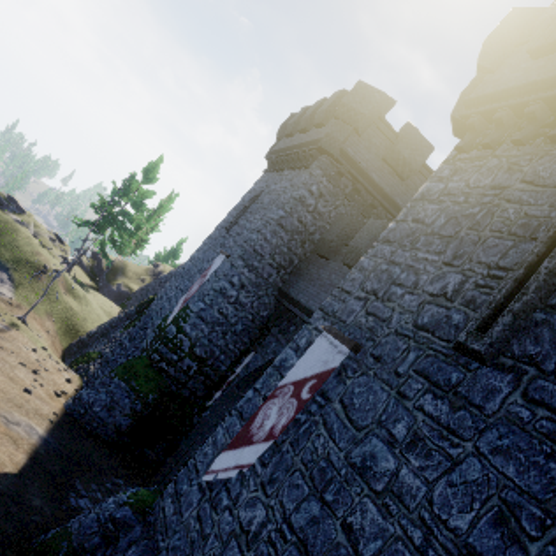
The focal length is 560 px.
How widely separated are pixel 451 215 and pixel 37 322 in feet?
80.0

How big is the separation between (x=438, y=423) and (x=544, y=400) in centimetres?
148

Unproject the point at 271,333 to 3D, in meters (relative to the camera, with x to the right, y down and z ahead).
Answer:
(-0.21, 2.15, 22.11)

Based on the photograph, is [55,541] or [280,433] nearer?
[280,433]

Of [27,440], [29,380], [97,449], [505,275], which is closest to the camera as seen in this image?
[505,275]

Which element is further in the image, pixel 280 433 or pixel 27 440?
pixel 27 440

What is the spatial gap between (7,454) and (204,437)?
721 centimetres

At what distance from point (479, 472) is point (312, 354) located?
5310 mm

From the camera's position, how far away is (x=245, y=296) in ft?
75.8

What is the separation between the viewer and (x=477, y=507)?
6.04 m

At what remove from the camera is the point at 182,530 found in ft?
35.4

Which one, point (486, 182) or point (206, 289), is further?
point (206, 289)

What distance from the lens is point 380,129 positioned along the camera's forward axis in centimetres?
2283

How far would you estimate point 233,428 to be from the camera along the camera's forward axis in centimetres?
1210

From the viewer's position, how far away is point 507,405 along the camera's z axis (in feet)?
21.8

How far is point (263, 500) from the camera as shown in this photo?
9.34m

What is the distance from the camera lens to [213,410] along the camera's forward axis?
68.2 ft

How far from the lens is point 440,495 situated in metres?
6.53

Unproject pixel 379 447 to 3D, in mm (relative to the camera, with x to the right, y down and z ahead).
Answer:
(1432, 2379, 7955)

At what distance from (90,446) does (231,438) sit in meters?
9.91

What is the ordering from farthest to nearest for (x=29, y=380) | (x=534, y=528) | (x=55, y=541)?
(x=29, y=380)
(x=55, y=541)
(x=534, y=528)

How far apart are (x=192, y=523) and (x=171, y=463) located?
34.2ft

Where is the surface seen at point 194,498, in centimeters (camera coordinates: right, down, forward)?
(-163, 435, 1128)
